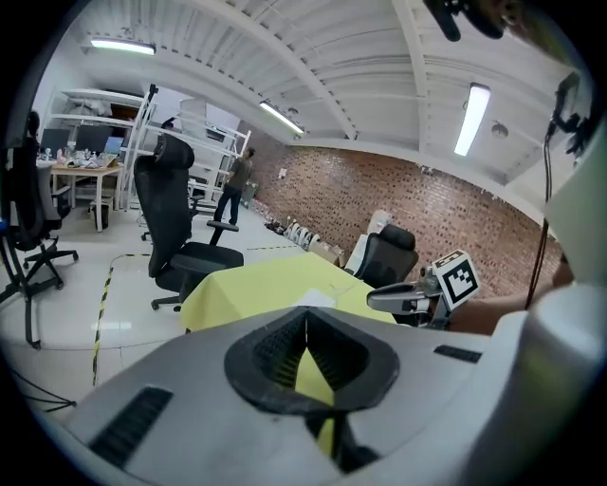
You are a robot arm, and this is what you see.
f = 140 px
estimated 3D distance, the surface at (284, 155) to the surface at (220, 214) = 9.2ft
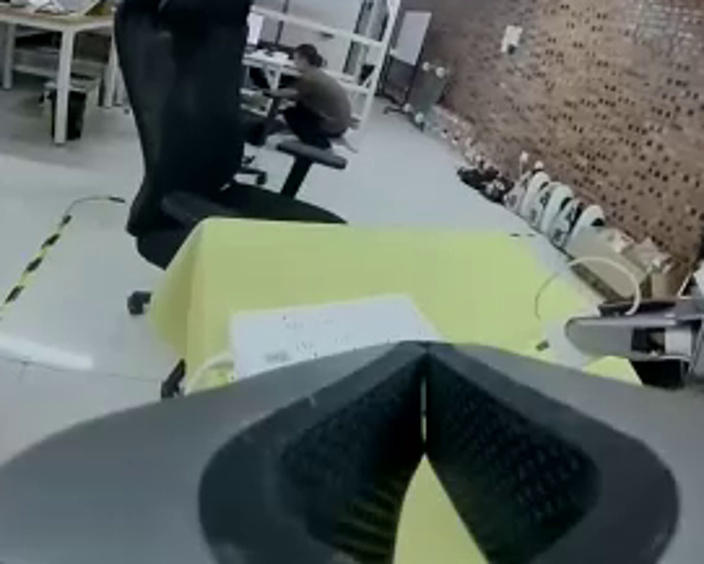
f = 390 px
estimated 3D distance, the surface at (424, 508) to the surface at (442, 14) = 20.2ft
